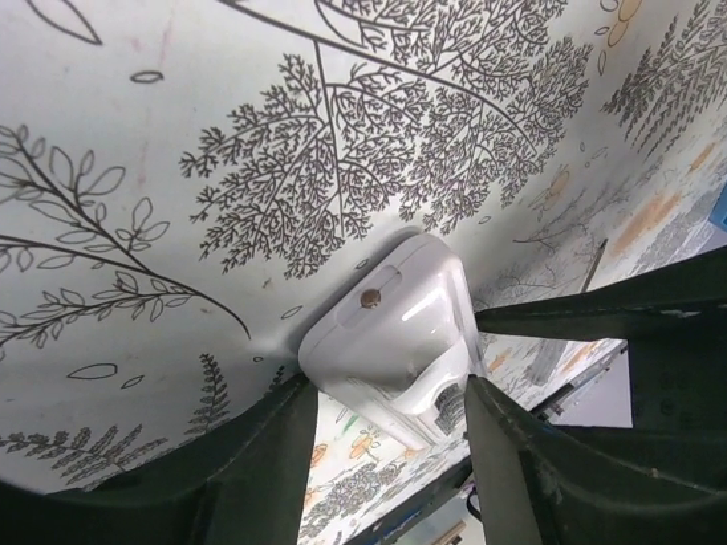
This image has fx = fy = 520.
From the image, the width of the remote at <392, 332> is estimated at forty-seven millimetres.
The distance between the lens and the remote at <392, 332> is one hundred thirty-three millimetres.
